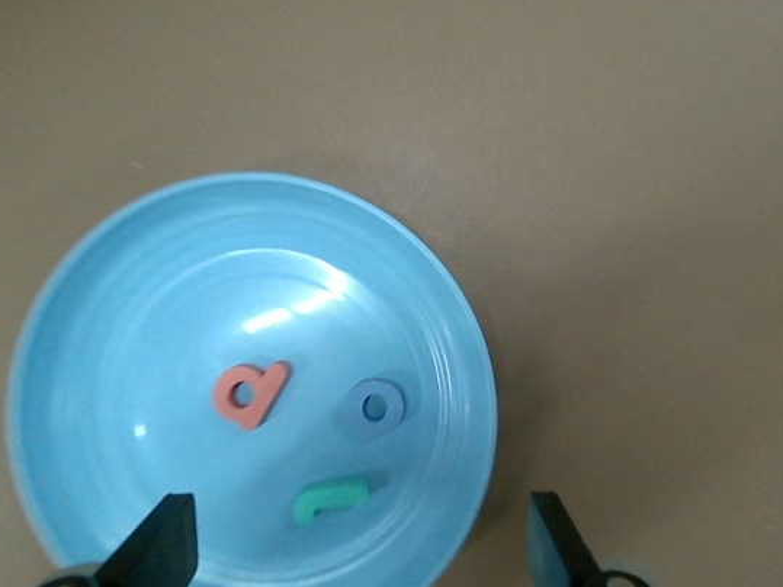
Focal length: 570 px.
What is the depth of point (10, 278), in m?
0.252
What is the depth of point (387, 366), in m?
0.245
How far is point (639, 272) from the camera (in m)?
0.249
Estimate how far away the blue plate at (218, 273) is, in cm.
23.2
